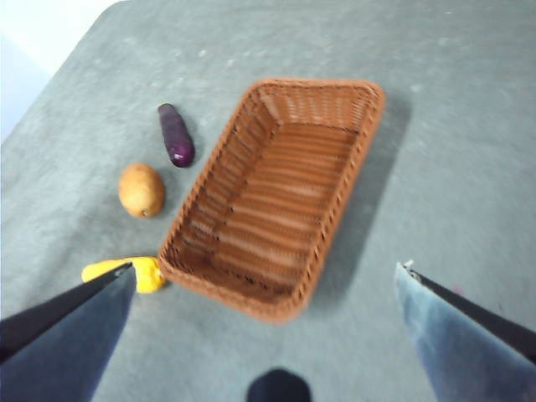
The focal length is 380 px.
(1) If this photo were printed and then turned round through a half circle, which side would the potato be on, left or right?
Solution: right
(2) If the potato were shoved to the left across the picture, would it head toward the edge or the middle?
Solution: the edge
